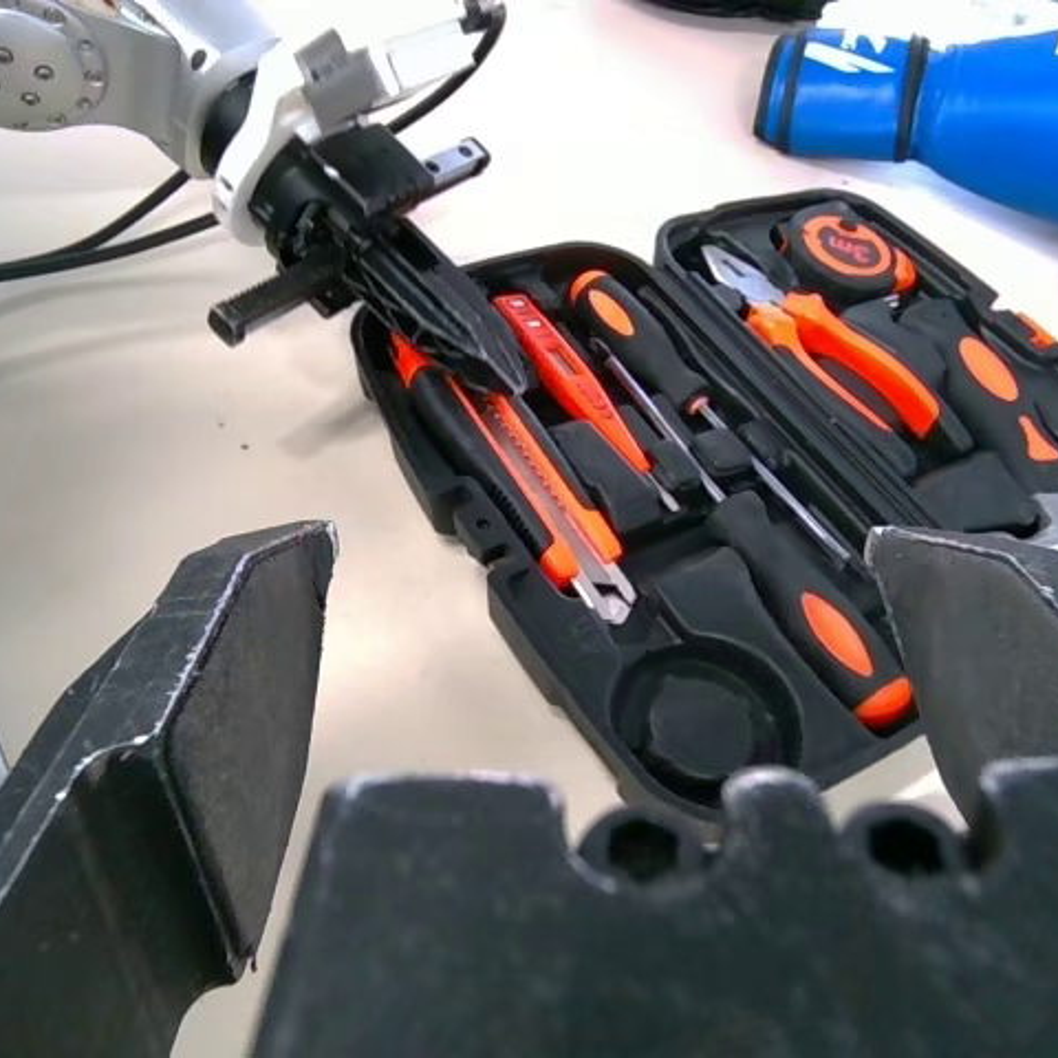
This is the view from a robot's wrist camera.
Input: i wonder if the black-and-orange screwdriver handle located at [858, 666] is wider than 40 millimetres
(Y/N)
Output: N.
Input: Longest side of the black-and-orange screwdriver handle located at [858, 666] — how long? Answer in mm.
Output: Around 92 millimetres.
